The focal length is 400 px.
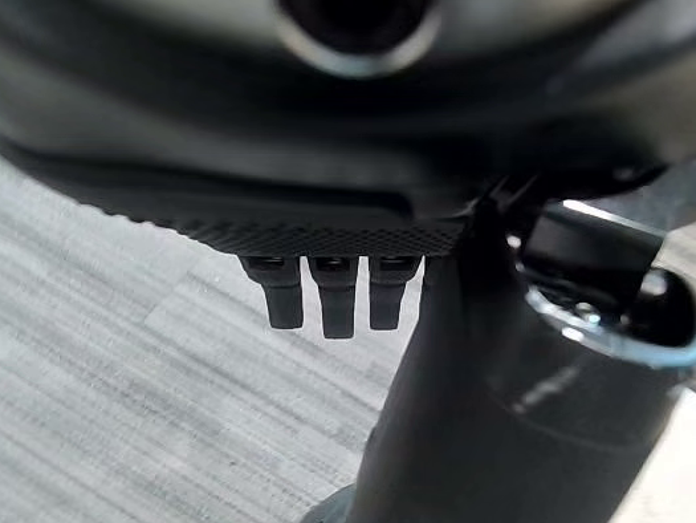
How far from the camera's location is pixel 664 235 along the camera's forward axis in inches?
2.29

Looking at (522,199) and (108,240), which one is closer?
(522,199)

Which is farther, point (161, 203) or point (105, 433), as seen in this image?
point (105, 433)

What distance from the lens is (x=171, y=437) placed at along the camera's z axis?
20.92 inches

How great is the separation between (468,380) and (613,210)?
1.47 inches

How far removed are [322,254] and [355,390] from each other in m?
0.518

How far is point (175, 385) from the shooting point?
22.14 inches

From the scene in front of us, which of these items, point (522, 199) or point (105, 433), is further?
point (105, 433)

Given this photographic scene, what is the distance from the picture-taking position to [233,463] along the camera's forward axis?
0.520m

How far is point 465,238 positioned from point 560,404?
0.033 meters

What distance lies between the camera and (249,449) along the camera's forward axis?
0.529m

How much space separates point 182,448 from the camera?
52.6 centimetres

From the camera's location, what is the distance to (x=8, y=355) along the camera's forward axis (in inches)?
22.29

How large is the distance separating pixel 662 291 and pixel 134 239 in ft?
2.308

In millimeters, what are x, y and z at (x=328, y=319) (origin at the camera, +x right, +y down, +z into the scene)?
(-8, 24, 165)

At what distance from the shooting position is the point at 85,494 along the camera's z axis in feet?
1.627

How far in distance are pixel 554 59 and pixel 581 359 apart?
0.042 m

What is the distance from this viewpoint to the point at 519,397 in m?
0.065

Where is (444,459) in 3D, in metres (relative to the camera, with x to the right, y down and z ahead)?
(0.020, 0.041, 0.078)

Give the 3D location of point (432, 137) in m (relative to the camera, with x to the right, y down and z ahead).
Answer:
(0.012, -0.017, 0.058)

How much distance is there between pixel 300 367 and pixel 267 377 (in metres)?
0.049
